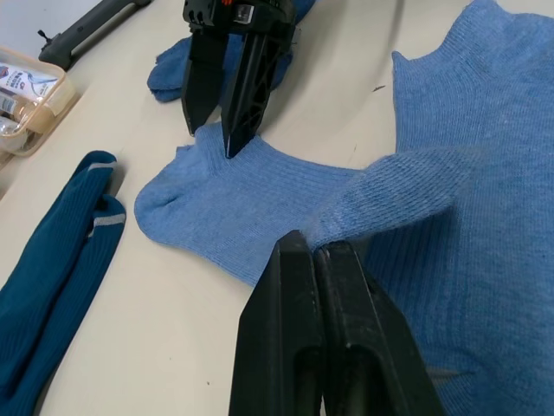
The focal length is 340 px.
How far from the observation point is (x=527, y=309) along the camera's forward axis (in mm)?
96

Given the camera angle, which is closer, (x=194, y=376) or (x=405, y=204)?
(x=405, y=204)

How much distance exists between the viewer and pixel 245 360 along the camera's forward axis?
0.189 ft

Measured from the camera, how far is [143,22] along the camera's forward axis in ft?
1.631

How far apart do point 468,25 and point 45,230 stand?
0.307m

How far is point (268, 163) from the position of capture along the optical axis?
190 mm

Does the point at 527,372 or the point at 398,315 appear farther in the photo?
the point at 527,372

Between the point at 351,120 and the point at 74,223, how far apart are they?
0.201m

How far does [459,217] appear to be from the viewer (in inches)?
4.74

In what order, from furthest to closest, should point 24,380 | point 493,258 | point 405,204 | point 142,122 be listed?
point 142,122 → point 24,380 → point 493,258 → point 405,204

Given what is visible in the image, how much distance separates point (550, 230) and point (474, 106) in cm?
7.3

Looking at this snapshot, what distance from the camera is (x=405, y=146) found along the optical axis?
6.30 inches

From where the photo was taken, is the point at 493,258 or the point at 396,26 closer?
the point at 493,258

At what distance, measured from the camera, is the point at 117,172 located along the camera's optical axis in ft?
0.934

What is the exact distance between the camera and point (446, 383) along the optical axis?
0.317 feet

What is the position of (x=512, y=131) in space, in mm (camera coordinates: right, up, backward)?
(97, 31, -139)

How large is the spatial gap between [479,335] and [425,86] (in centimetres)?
12.8

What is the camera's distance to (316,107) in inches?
8.39

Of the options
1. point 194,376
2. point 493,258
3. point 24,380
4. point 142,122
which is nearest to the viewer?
point 493,258

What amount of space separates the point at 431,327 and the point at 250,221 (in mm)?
93

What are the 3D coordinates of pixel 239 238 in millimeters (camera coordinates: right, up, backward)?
(-18, -15, -164)

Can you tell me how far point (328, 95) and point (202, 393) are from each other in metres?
0.177

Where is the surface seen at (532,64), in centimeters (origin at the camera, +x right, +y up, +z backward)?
(11.7, 6.5, -15.3)
